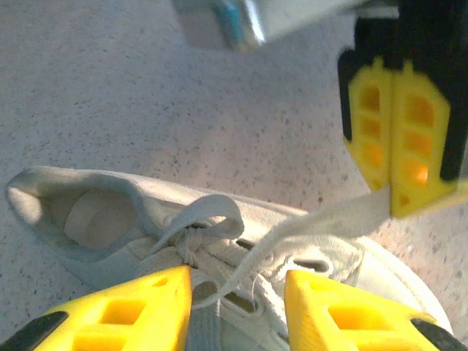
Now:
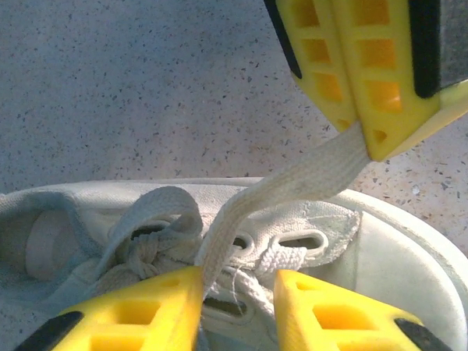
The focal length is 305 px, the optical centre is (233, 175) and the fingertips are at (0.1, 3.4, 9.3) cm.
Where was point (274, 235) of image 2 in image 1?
[290, 254]
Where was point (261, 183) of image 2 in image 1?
[308, 216]
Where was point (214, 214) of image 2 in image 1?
[255, 227]
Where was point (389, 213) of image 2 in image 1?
[387, 259]
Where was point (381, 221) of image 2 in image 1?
[378, 263]
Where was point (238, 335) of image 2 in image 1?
[246, 328]
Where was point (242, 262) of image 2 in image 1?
[263, 269]
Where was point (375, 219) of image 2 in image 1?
[374, 261]
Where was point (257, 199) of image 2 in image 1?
[298, 227]
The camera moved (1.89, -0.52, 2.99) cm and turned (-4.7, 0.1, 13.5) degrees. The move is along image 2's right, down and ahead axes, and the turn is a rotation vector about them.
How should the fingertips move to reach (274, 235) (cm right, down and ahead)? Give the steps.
Same point in image 1: (290, 254)
Lens distortion: small
With the camera's turn undone = (290, 254) rotated by (4.7, -0.1, -13.5) degrees = (302, 213)
Shift in x = 302 − 274 = 28 px
Pixels from centre = 302 − 233 = 69 px
Depth = (focal length × move right − pixels from centre × move ahead) ÷ shift = (305 × 1.89 − 69 × 2.99) ÷ 28 = (576.45 − 206.31) ÷ 28 = 370.14 ÷ 28 = 13.2 cm
Right of the camera = (x − centre x) × depth ÷ focal length = (274 − 233) × 13.2 ÷ 305 = 1.8 cm
Down from the camera = (y − centre y) × depth ÷ focal length = (235 − 175) × 13.2 ÷ 305 = 2.6 cm
From the fingertips = (right, down, depth) − fingertips = (1.8, 2.6, 13.2) − (0.1, 3.4, 9.3) = (1.7, -0.8, 3.9) cm
Would the fingertips close on that exact spot? no
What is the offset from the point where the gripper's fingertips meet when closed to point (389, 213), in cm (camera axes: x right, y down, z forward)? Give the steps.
Same point in image 1: (387, 259)
Lens distortion: small
With the camera's turn undone = (387, 259) rotated by (4.7, -0.1, -13.5) degrees = (396, 195)
Shift in y = 195 − 213 = -18 px
Pixels from centre = 195 − 175 = 20 px
Depth = (focal length × move down − pixels from centre × move ahead) ÷ shift = (305 × (-0.52) − 20 × 2.99) ÷ (-18) = (-158.6 − 59.8) ÷ (-18) = -218.4 ÷ (-18) = 12.1 cm
Right of the camera = (x − centre x) × depth ÷ focal length = (389 − 233) × 12.1 ÷ 305 = 6.2 cm
Down from the camera = (y − centre y) × depth ÷ focal length = (213 − 175) × 12.1 ÷ 305 = 1.5 cm
From the fingertips = (right, down, depth) − fingertips = (6.2, 1.5, 12.1) − (0.1, 3.4, 9.3) = (6.1, -1.9, 2.8) cm
Would the fingertips close on that exact spot? no
